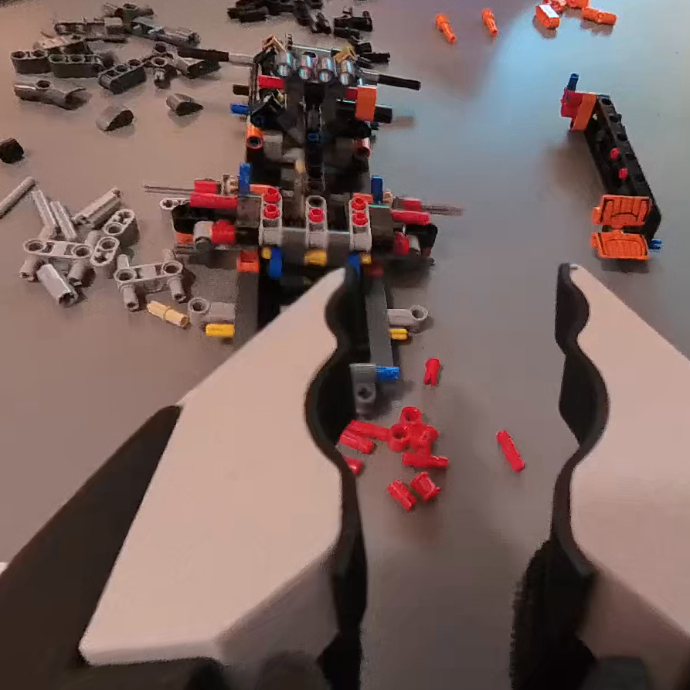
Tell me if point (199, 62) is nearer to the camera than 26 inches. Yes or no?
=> Yes
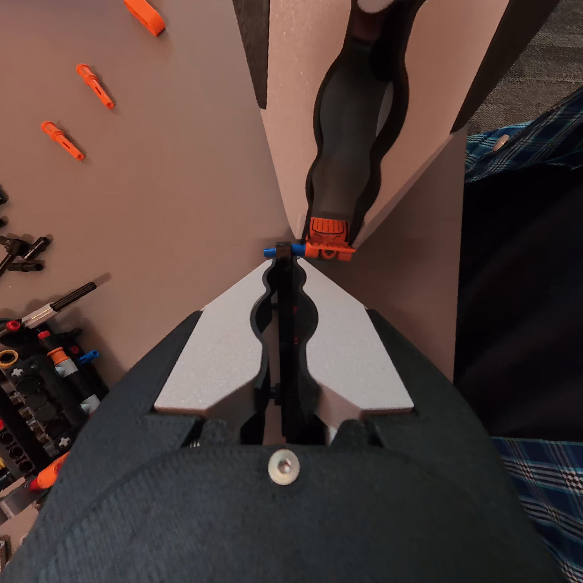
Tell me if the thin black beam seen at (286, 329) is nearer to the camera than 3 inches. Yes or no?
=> No
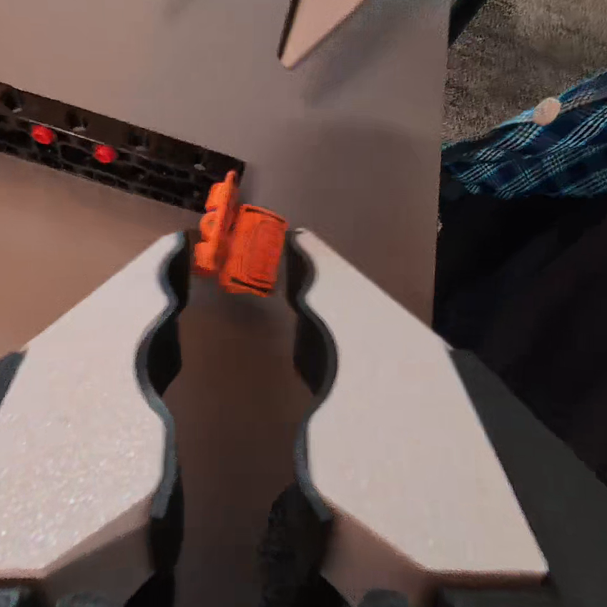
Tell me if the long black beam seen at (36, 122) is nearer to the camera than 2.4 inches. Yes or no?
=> No
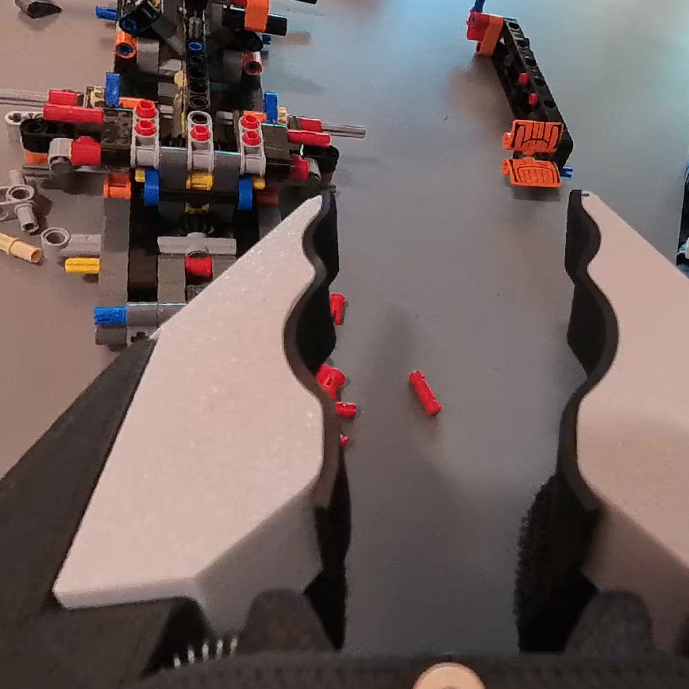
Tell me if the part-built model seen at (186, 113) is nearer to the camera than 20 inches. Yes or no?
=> Yes
